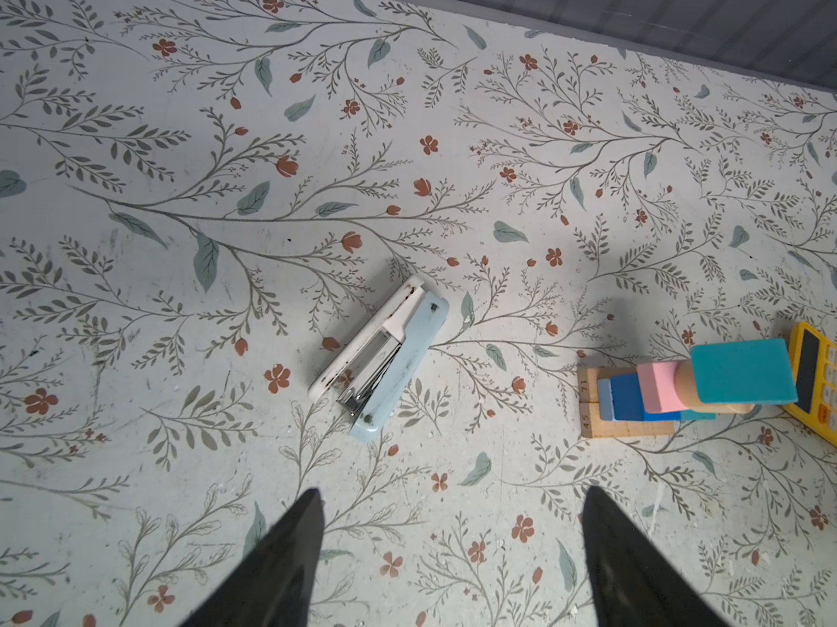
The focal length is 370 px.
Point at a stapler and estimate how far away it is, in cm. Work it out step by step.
Location: (369, 374)
Edge pixels: (344, 409), (440, 297)
Size in pixels = sqrt((440 - 344)^2 + (409 - 297)^2) = 148 px
Real size: about 9.3 cm
Depth = focal length * real size / size in pixels = 370 * 9.3 / 148 = 23.3 cm
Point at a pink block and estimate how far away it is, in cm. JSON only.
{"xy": [655, 372], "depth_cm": 23.5}
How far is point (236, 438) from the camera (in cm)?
23.5
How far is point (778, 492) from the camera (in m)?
0.321
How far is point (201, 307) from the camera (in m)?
0.249
